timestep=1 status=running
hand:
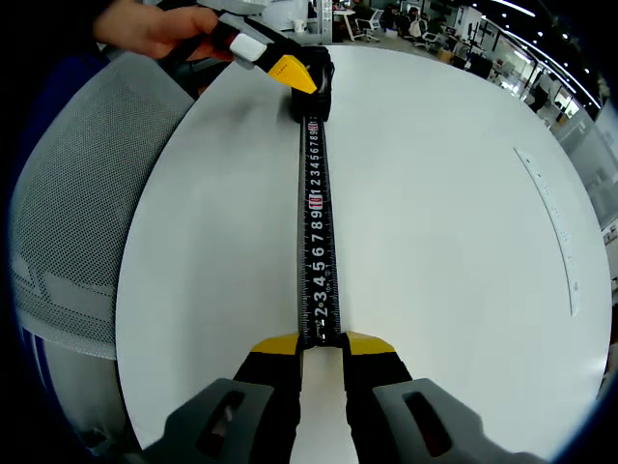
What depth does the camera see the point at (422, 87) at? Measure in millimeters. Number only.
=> 269
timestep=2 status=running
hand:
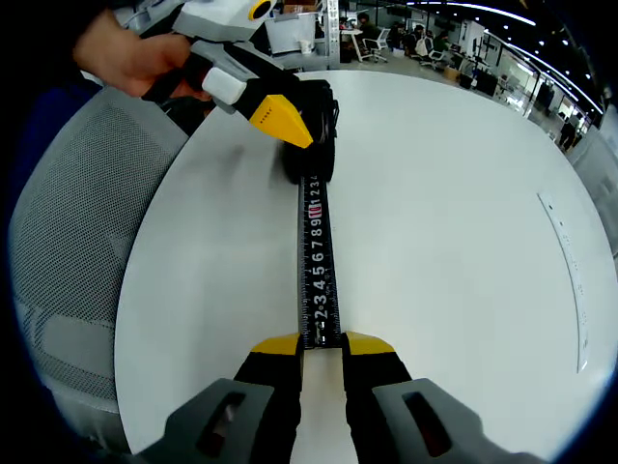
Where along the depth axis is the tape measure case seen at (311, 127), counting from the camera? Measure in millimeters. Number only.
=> 144
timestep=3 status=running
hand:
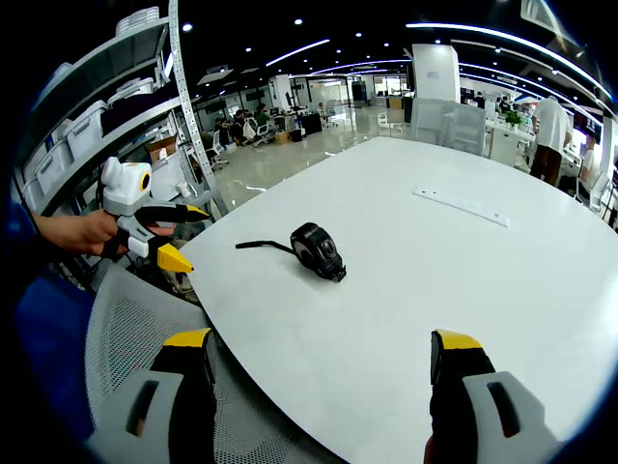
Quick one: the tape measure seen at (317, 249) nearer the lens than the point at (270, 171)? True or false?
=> True.
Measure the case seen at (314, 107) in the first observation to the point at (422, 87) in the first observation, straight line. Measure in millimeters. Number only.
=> 255
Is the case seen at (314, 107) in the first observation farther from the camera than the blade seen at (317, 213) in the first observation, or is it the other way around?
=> case
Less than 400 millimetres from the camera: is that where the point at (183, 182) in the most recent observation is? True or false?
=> False.
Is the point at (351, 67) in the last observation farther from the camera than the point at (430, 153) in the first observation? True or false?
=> True.
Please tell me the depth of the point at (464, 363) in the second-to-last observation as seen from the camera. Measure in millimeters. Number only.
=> 103
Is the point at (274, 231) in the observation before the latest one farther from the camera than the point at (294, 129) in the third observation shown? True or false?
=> False.
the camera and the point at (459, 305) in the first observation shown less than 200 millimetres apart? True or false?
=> True.
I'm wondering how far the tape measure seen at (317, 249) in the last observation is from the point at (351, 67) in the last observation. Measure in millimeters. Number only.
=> 7353
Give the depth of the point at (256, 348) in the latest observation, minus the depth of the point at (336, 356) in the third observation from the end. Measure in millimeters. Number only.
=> 151
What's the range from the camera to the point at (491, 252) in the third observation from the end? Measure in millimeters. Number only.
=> 144
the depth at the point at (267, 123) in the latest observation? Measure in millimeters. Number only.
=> 4980
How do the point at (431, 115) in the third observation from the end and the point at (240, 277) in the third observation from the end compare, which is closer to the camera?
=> point at (240, 277) in the third observation from the end
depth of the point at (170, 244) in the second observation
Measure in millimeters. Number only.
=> 172
